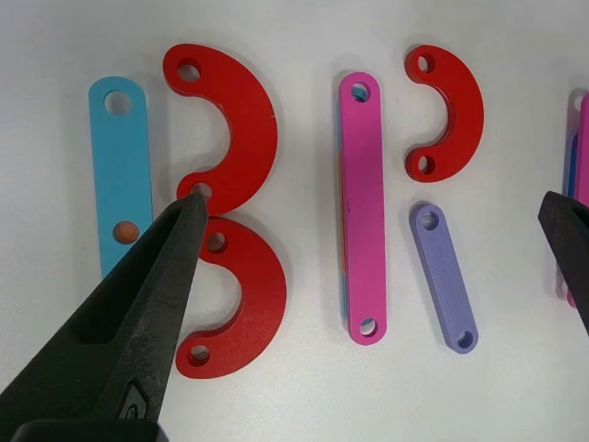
Range to the spot at (x=479, y=394)?
0.242m
Estimate depth: the spot at (x=187, y=261).
0.111m
So how far away from us is the spot at (x=579, y=331) in this picture?
0.258m
What's the spatial distance between the spot at (x=31, y=81) and the spot at (x=187, y=261)?
0.118m
